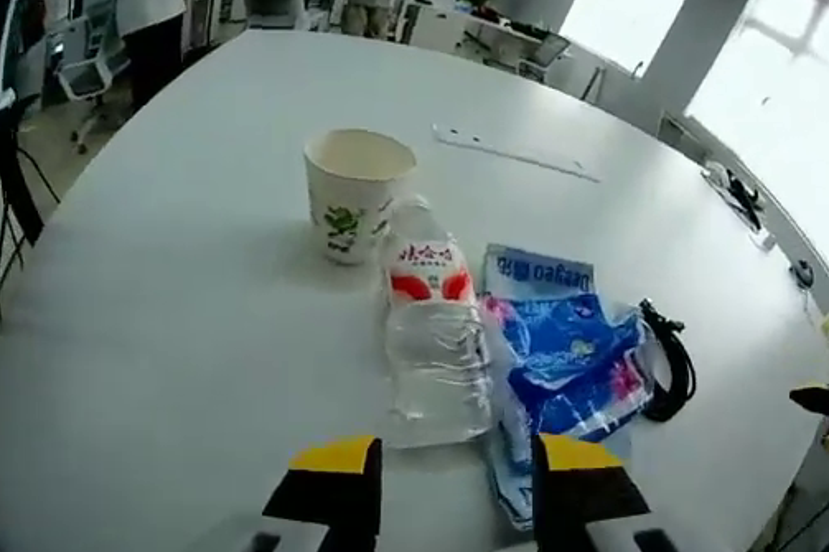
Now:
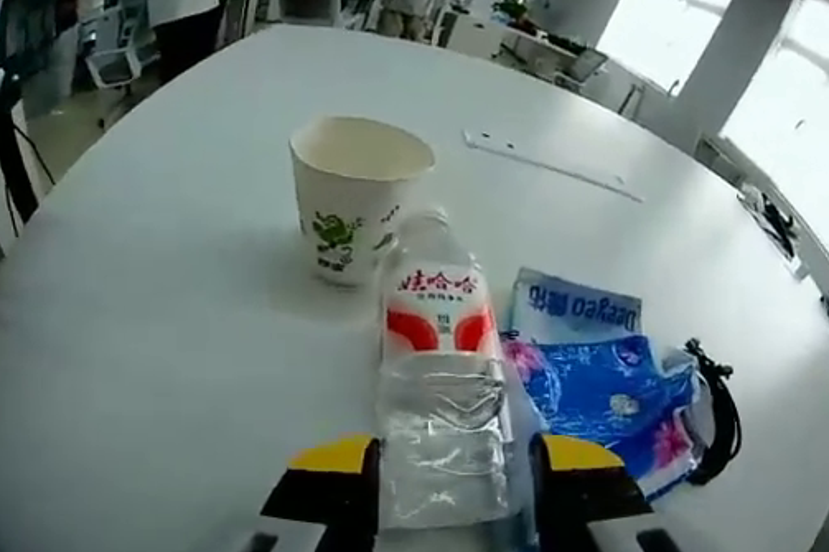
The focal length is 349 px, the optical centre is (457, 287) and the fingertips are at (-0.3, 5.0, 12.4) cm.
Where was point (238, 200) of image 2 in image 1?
[244, 199]
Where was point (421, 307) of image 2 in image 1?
[415, 271]
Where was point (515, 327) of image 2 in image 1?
[487, 289]
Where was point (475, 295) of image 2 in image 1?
[455, 262]
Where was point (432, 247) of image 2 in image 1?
[416, 230]
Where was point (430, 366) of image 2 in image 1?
[425, 312]
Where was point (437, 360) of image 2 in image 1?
[430, 307]
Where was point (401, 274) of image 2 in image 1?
[396, 250]
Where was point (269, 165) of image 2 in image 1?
[264, 161]
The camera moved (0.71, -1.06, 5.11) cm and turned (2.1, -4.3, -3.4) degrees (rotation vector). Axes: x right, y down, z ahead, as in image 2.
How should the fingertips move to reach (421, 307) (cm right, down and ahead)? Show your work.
In image 1: (415, 271)
Lens distortion: small
Corrected for the turn = (415, 271) rotated by (-2.1, 4.3, 3.4) degrees = (442, 282)
Disparity in y = 282 - 307 = -25 px
Pixels from centre = 282 - 287 = -5 px
Depth = (focal length × move down - pixels from centre × move ahead) / disparity = (349 × (-1.06) - (-5) × 5.11) / (-25) = (-369.94 - (-25.55)) / (-25) = -344.39 / (-25) = 13.8 cm
Right of the camera = (x - centre x) × depth / focal length = (421 - 457) × 13.8 / 349 = -1.4 cm
Down from the camera = (y - centre y) × depth / focal length = (307 - 287) × 13.8 / 349 = 0.8 cm
From the fingertips = (right, down, depth) - fingertips = (-1.4, 0.8, 13.8) - (-0.3, 5.0, 12.4) = (-1.1, -4.2, 1.4) cm
Between the fingers? no
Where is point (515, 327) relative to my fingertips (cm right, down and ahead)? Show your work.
In image 1: (487, 289)
Lens distortion: small
Corrected for the turn = (487, 289) rotated by (-2.1, 4.3, 3.4) degrees = (513, 304)
Disparity in y = 304 - 327 = -23 px
Pixels from centre = 304 - 287 = 17 px
Depth = (focal length × move down - pixels from centre × move ahead) / disparity = (349 × (-1.06) - 17 × 5.11) / (-23) = (-369.94 - 86.87) / (-23) = -456.81 / (-23) = 19.9 cm
Right of the camera = (x - centre x) × depth / focal length = (515 - 457) × 19.9 / 349 = 3.3 cm
Down from the camera = (y - centre y) × depth / focal length = (327 - 287) × 19.9 / 349 = 2.3 cm
From the fingertips = (right, down, depth) - fingertips = (3.3, 2.3, 19.9) - (-0.3, 5.0, 12.4) = (3.6, -2.7, 7.5) cm
Between the fingers? no
